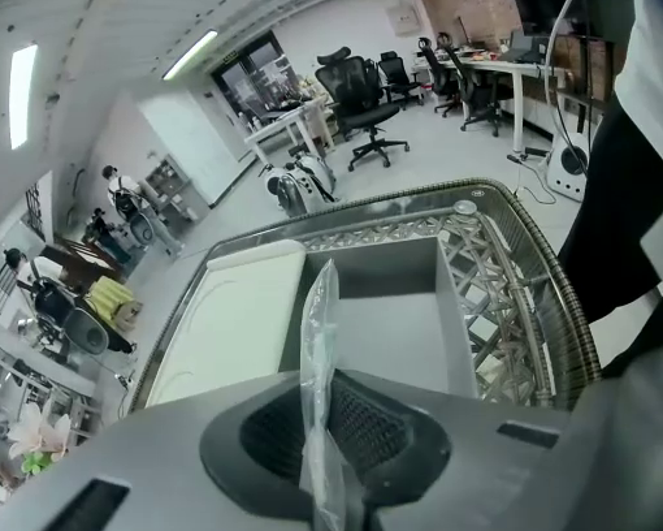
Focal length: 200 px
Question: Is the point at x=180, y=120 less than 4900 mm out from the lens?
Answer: Yes.

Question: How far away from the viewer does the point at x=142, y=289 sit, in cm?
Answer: It's roughly 242.2 cm from the lens.

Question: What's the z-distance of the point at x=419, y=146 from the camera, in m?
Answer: About 1.974 m.

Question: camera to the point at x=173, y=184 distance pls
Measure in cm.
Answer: Estimated at 278.0 cm.

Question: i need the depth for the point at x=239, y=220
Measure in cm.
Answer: Somewhere near 236.8 cm.

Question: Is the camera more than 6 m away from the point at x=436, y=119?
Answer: No.

